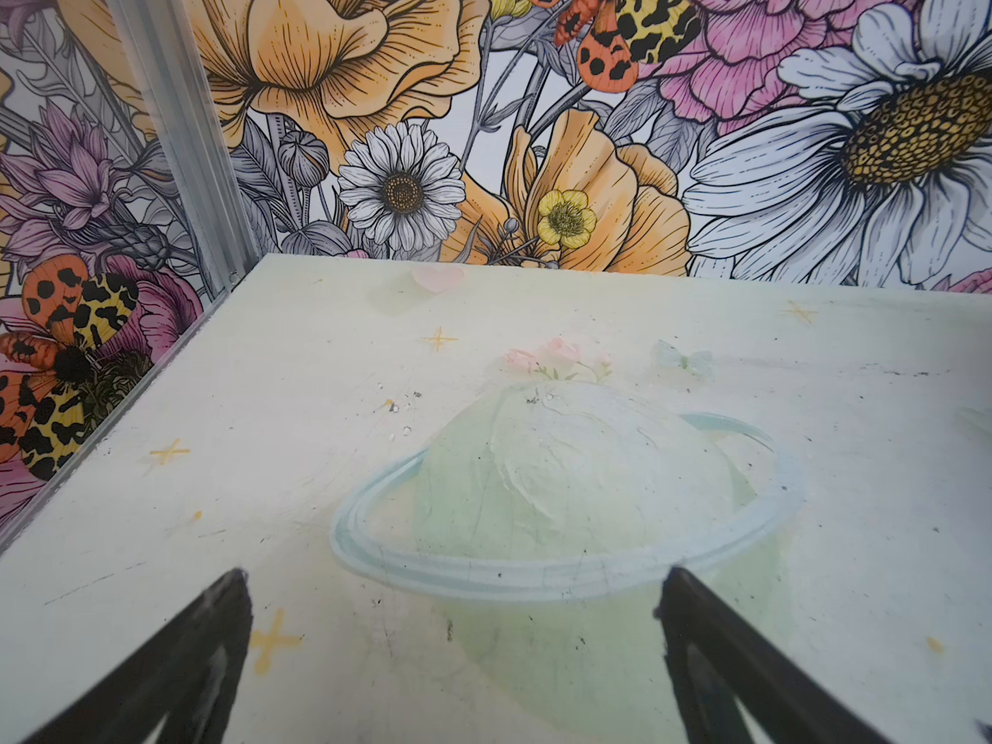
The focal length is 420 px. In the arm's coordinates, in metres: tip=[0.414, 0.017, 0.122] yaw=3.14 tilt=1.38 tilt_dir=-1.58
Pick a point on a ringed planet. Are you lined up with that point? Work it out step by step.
Ringed planet: at (566, 490)
Going straight down, the gripper lands at: (454, 740)
Gap right in the image ≈ 0.066 m
Gap up in the image ≈ 0.104 m
Image right, in the arm's axes = (cos(yaw), sin(yaw)) = (cos(3.14), sin(3.14)) = (-1.000, 0.002)
Image up, in the arm's axes = (-sin(yaw), cos(yaw)) = (-0.002, -1.000)
Move = gap right * image right + gap up * image up = 0.066 * (-1.000, 0.002) + 0.104 * (-0.002, -1.000) = (-0.066, -0.104) m
New position = tip + move = (0.414, 0.017) + (-0.066, -0.104) = (0.348, -0.087) m
Distance to move = sqrt((-0.066)^2 + (-0.104)^2) = 0.123 m
Lined up (within 0.02 m)? 0.123 >= 0.02, so no
